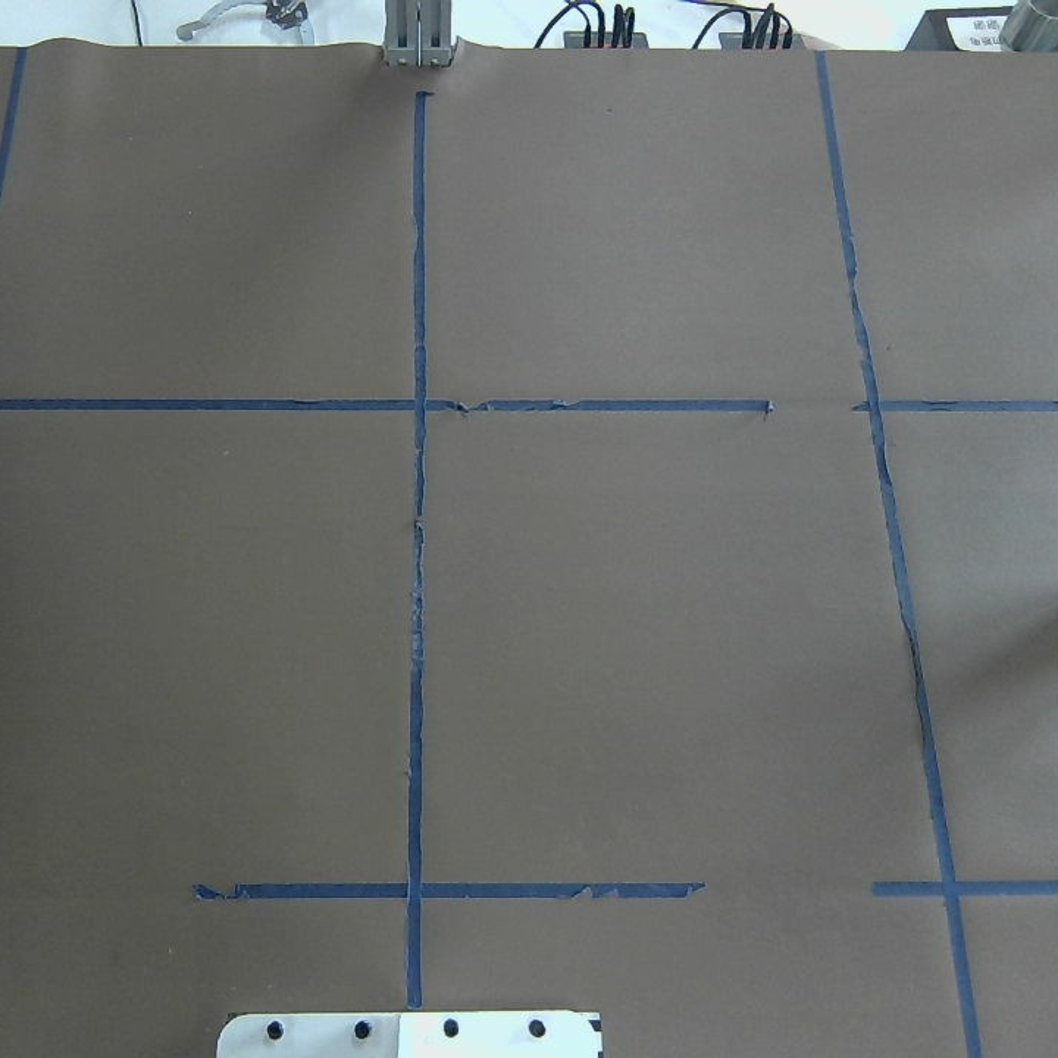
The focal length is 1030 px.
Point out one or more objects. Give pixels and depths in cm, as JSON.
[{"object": "metal cup", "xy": [1026, 27], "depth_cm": 107.7}, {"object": "aluminium frame post", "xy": [418, 31], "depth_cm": 98.6}]
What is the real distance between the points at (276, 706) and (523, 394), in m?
0.340
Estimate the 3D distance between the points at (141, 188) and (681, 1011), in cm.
84.5
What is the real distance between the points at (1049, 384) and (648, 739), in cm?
48.9
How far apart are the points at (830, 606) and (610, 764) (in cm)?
22.6
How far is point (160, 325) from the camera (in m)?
0.927
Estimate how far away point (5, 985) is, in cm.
73.2
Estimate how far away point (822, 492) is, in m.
0.873
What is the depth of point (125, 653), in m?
0.822
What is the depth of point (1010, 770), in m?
0.793
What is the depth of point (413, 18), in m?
0.967
